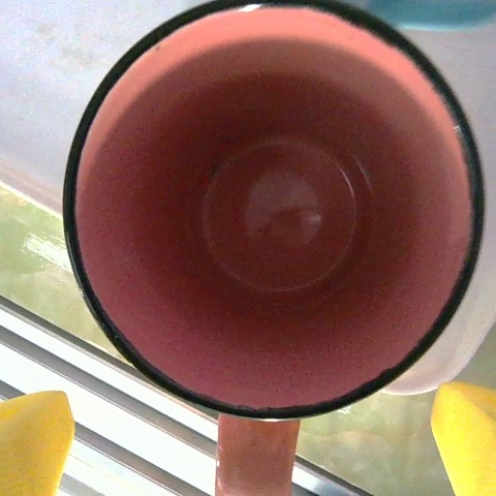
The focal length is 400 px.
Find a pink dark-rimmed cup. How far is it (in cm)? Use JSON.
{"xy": [273, 206], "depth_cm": 19.0}
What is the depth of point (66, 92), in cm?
20.5
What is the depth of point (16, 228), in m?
0.22
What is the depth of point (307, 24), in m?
0.08
